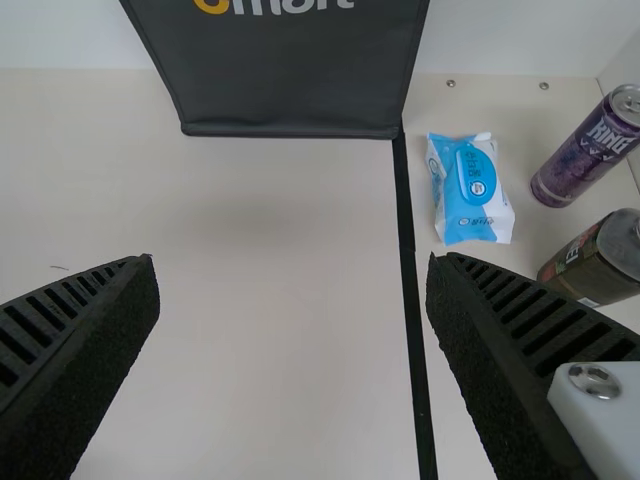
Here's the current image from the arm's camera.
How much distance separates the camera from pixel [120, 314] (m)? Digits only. 0.091
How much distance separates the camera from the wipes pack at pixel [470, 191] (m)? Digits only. 0.442
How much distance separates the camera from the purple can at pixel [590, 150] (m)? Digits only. 0.406
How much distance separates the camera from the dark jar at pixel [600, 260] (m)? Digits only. 0.343
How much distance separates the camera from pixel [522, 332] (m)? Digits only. 0.080
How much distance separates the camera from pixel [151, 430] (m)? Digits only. 0.388
